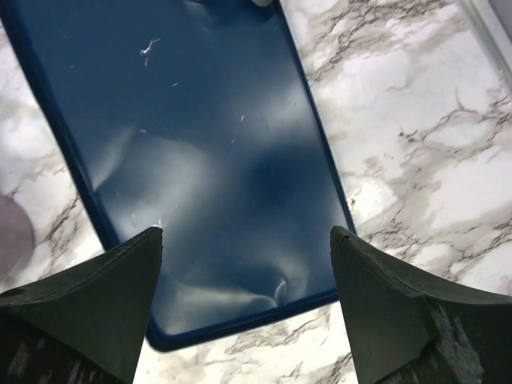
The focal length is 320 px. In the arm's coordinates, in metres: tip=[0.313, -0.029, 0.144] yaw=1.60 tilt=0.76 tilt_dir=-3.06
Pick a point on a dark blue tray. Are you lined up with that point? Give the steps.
Dark blue tray: at (193, 136)
Going straight down, the gripper lands at: (258, 199)
Offset right in the image ≈ -0.055 m
Offset up in the image ≈ 0.055 m
Image right, in the arm's axes = (cos(yaw), sin(yaw)) = (cos(1.60), sin(1.60)) = (-0.029, 1.000)
Image up, in the arm's axes = (-sin(yaw), cos(yaw)) = (-1.000, -0.029)
Move = offset right × image right + offset up × image up = -0.055 × (-0.029, 1.000) + 0.055 × (-1.000, -0.029) = (-0.053, -0.057) m
Target = tip + move = (0.313, -0.029) + (-0.053, -0.057) = (0.260, -0.086) m
Distance to move = √((-0.053)² + (-0.057)²) = 0.078 m
Lined up (within 0.02 m)? 0.078 ≥ 0.02, so no
